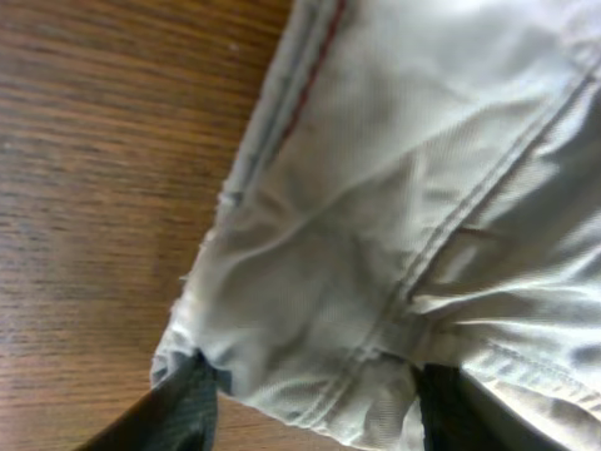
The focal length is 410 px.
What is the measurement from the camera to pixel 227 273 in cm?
8.2

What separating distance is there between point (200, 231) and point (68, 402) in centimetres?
5.6

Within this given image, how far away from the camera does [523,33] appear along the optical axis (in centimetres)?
6.6

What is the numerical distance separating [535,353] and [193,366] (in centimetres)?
8.3

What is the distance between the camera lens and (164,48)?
0.062 m

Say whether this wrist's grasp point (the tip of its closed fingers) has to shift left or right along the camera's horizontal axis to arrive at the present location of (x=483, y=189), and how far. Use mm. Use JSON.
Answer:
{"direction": "right", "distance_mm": 33}

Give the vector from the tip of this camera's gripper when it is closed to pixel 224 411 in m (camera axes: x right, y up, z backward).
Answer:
(-0.024, -0.017, -0.017)

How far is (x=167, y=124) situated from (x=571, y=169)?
7.9cm

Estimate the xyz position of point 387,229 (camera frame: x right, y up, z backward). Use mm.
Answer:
(18, -1, -81)

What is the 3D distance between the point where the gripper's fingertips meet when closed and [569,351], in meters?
0.066

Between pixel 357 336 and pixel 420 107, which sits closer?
pixel 420 107

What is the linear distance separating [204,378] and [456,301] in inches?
2.22

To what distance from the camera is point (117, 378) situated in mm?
97

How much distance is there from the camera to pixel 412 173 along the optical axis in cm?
7.6

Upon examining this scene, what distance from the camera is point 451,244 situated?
0.277ft

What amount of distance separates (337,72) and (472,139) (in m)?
0.029

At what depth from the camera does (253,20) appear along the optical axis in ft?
0.206

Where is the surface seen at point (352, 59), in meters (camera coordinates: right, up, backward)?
(0.008, 0.027, -0.066)

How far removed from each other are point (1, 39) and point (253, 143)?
0.123 feet

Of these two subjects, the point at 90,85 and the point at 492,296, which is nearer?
the point at 90,85

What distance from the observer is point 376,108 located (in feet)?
0.228

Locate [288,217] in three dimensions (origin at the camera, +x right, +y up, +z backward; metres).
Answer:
(-0.002, 0.002, -0.078)

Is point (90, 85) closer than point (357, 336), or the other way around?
point (90, 85)

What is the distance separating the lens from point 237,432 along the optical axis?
0.393 feet
